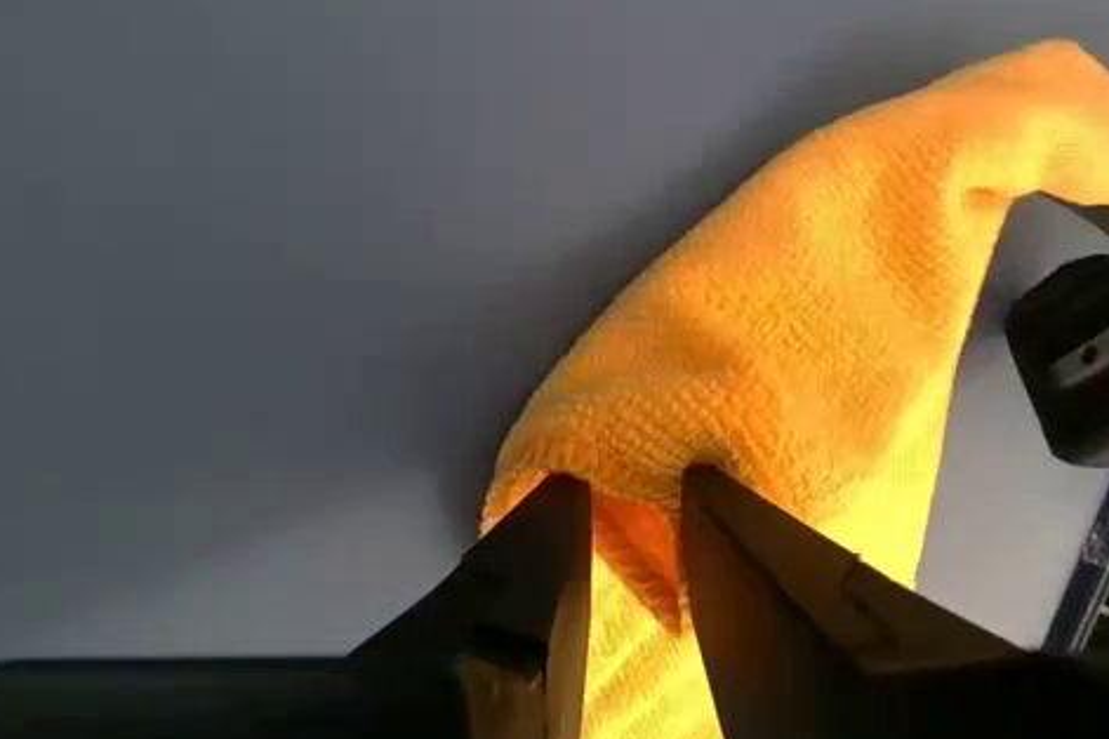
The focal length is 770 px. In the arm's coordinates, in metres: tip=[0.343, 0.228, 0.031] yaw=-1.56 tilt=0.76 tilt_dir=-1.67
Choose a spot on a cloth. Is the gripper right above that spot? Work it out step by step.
Cloth: at (764, 363)
Going straight down, the gripper lands at: (613, 488)
Gap right in the picture ~ 0.029 m
Gap up in the picture ~ 0.013 m
Picture right, in the arm's axes = (cos(yaw), sin(yaw)) = (cos(-1.56), sin(-1.56)) = (0.011, -1.000)
Picture up, in the arm's axes = (-sin(yaw), cos(yaw)) = (1.000, 0.011)
Move = gap right * picture right + gap up * picture up = 0.029 * (0.011, -1.000) + 0.013 * (1.000, 0.011) = (0.013, -0.029) m
Goal = tip + move = (0.343, 0.228) + (0.013, -0.029) = (0.356, 0.199) m
Distance to move = sqrt(0.013**2 + (-0.029)**2) = 0.032 m
Lined up (within 0.02 m)? 0.032 >= 0.02, so no
